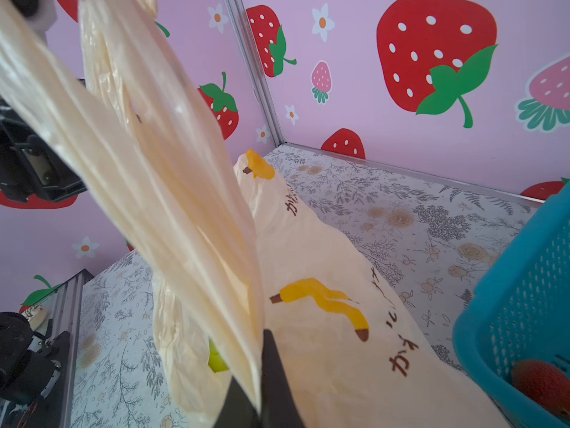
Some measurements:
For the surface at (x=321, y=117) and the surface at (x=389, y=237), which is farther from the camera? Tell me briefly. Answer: Looks like the surface at (x=321, y=117).
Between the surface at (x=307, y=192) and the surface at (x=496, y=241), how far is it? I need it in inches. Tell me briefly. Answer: Approximately 13.2 in.
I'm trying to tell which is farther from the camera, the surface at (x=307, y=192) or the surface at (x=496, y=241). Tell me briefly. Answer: Looks like the surface at (x=307, y=192).
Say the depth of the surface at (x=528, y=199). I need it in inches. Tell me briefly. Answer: 16.1 in.
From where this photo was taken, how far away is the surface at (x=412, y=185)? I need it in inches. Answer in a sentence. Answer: That's 19.3 in.
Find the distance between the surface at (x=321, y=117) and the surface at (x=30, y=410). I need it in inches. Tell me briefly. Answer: Looks like 32.1 in.
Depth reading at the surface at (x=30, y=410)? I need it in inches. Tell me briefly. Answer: Roughly 13.9 in.
